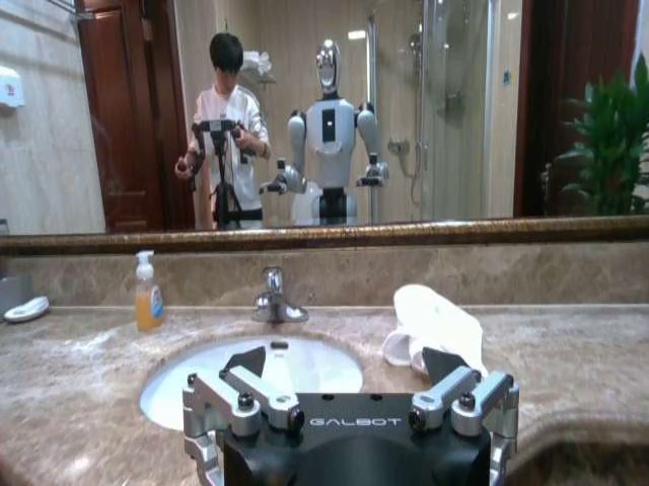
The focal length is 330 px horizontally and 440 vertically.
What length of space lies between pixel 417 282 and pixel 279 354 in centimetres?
39.8

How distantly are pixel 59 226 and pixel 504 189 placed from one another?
7.896 ft

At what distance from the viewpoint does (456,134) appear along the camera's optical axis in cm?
273.0

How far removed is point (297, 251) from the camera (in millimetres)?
928

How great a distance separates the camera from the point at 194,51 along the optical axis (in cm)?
231.3

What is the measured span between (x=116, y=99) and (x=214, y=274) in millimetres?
1935

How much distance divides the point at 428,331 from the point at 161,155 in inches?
89.50

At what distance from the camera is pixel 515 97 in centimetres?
196.7

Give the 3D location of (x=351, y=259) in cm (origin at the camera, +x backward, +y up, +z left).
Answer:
(-91.3, -2.9, -6.5)

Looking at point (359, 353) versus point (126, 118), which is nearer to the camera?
point (359, 353)

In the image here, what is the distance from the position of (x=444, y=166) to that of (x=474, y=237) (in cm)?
220.8

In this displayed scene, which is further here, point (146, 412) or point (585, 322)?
point (585, 322)

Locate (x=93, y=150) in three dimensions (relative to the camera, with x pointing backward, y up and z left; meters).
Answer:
(-1.671, 0.366, 1.199)

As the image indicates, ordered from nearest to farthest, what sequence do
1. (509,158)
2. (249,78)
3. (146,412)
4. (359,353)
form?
1. (146,412)
2. (359,353)
3. (509,158)
4. (249,78)

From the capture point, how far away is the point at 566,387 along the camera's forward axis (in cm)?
57.8

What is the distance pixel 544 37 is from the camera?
1.767m

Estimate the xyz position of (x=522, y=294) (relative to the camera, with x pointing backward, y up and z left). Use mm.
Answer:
(-871, -97, -519)

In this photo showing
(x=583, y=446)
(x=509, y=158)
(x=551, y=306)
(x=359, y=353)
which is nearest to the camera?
(x=583, y=446)

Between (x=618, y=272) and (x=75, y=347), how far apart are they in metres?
1.374

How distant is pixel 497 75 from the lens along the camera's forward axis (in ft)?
7.048

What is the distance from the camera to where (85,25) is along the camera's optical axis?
154.0 cm

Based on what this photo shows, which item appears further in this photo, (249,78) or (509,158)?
(249,78)

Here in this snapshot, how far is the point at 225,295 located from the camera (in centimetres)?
97.7
